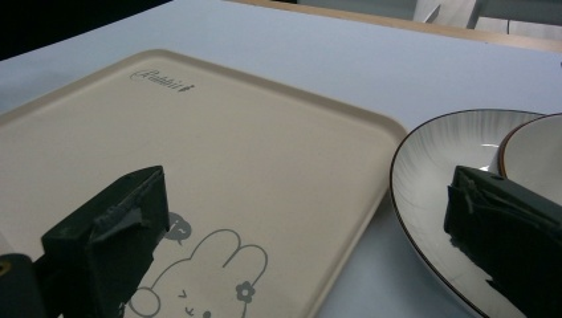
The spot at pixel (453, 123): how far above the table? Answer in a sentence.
It's 2.8 cm up.
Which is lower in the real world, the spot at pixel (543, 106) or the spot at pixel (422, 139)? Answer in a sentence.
It's the spot at pixel (543, 106).
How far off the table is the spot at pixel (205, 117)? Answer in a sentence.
Its height is 0.0 cm.
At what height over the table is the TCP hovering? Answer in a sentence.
The tips are 9.0 cm up.
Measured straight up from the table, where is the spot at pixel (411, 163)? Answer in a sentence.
Its height is 2.0 cm.
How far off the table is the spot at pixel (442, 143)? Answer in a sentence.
Its height is 1.8 cm.
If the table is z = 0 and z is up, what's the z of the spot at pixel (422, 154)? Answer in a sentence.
It's 1.9 cm up.
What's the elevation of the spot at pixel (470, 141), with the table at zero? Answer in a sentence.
It's 1.6 cm up.
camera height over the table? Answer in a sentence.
The camera is at 17.3 cm.
